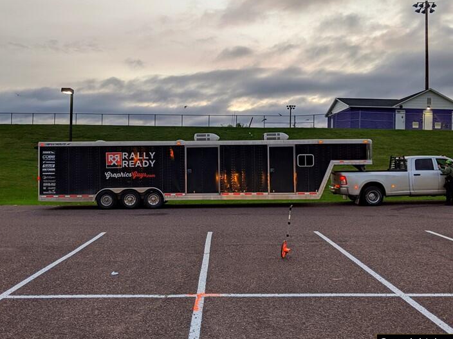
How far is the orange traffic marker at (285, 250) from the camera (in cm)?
743.8
